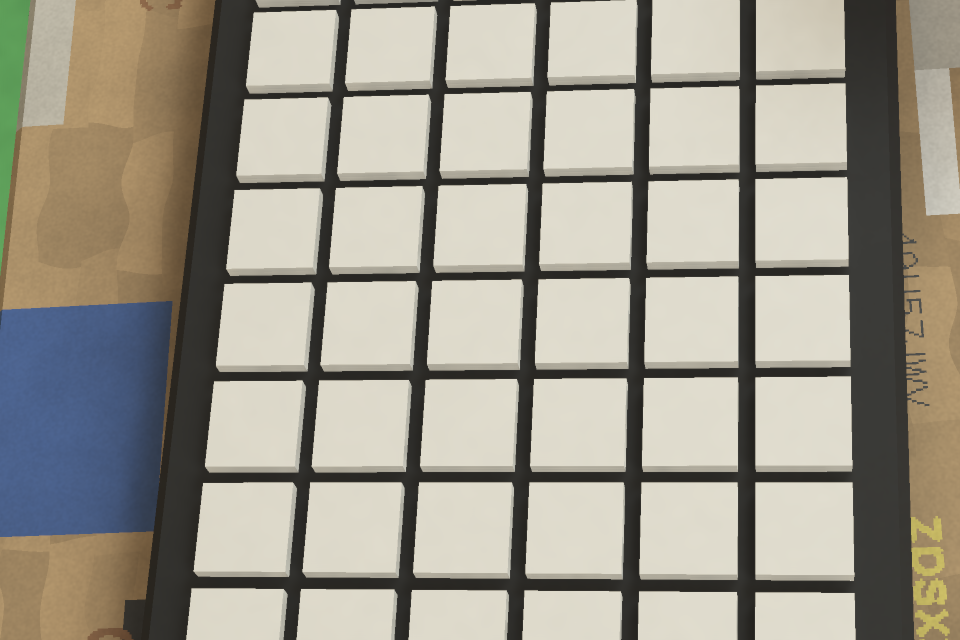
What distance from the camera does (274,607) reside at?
372 millimetres

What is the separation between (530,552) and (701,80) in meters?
0.095

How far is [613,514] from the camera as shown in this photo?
37.0 cm

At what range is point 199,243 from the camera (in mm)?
406

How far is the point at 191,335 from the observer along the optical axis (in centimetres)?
39.9

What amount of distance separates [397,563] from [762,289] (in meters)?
0.079

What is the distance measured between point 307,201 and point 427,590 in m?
0.078

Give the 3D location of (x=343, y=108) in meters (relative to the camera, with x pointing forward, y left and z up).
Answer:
(0.410, 0.025, 0.039)

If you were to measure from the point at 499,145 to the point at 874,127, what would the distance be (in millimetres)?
67

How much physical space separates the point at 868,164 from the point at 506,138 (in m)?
0.065

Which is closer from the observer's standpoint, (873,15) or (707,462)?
(707,462)

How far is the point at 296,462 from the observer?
383 millimetres

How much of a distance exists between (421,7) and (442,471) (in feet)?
0.303

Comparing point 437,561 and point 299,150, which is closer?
point 437,561

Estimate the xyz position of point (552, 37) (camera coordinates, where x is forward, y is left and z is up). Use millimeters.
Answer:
(410, -13, 52)

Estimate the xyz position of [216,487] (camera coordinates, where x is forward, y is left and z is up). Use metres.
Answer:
(0.383, 0.046, -0.029)

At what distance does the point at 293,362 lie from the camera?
1.280 feet

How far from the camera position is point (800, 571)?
14.24 inches

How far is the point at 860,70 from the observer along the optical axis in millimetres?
401

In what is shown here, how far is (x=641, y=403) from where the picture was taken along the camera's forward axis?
1.249 ft
